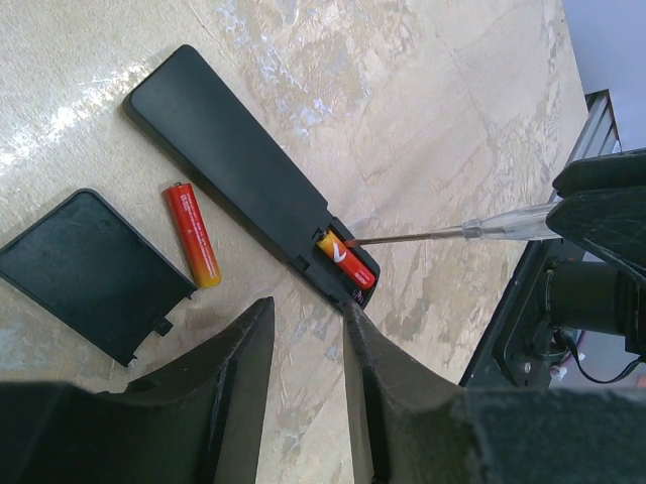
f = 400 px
Query: Tell me the distance from the viewpoint to the screwdriver near [523, 224]. Give it in inches. Answer in a sentence.
Result: I'd say 6 in.
Query: What distance is the red battery near [180, 197] from the camera at, in inches? Answer in a sentence.
Result: The depth is 6 in.
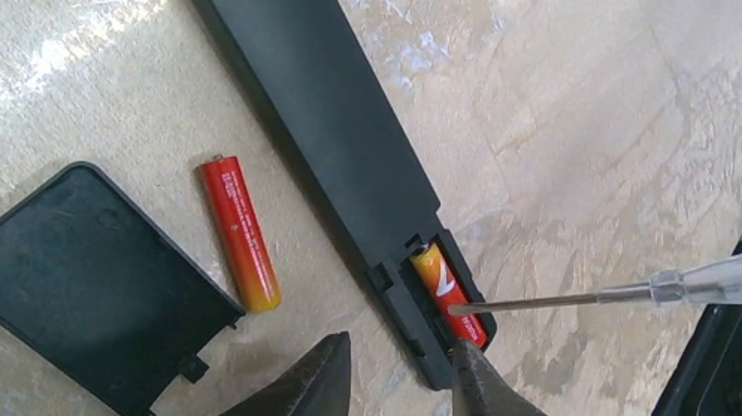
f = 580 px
Query: Tell me the distance from the viewpoint to the red battery near [221, 176]. Give it in inches. Answer in a sentence.
Result: I'd say 6 in.
Query: What distance is the detached black cover near [75, 272] from the camera at, in inches? Answer in a sentence.
Result: The depth is 5 in.
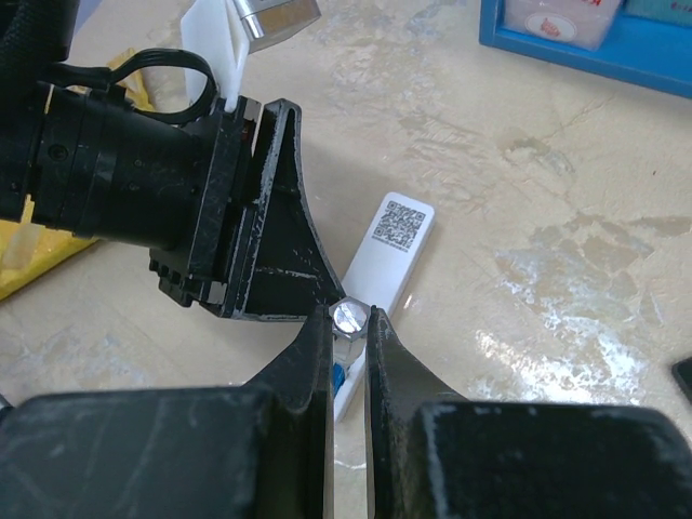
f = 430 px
Query: Tell me the distance from the viewpoint to the QR label near [400, 224]. Give it in inches. Answer in a sentence.
Result: I'd say 11 in.
